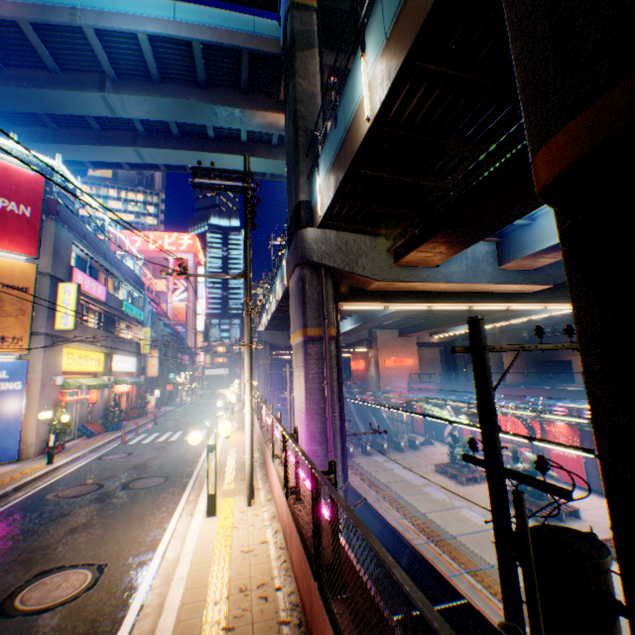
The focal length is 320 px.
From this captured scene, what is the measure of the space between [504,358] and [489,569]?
47.8m

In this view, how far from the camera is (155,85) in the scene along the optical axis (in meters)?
22.9

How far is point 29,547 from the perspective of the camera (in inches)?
277

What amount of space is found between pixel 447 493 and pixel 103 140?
3987 centimetres

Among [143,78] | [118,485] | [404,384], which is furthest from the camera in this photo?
[404,384]

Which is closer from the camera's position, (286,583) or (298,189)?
(286,583)

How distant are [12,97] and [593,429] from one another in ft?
113

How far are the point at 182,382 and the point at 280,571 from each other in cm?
4618

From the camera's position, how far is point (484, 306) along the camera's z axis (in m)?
17.1

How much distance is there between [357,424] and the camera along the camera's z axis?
4294 centimetres

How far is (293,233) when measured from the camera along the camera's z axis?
14844 millimetres

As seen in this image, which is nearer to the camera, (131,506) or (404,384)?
(131,506)

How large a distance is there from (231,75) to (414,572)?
33301 millimetres

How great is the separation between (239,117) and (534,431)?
34089 mm

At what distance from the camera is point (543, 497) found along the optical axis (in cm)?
2003

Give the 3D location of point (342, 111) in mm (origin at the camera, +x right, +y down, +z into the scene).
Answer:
(790, -6429, 9914)

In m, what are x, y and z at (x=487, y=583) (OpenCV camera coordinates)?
(7.33, 11.47, 13.67)

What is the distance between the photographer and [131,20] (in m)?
19.7

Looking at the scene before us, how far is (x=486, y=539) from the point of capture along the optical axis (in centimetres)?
1712

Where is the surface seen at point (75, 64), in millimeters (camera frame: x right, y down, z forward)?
(-16527, -17273, 21719)

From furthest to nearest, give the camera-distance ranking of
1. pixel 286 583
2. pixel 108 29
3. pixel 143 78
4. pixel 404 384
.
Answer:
pixel 404 384 > pixel 143 78 > pixel 108 29 > pixel 286 583

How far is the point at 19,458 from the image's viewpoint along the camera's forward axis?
46.0 feet

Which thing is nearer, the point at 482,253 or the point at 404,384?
the point at 482,253
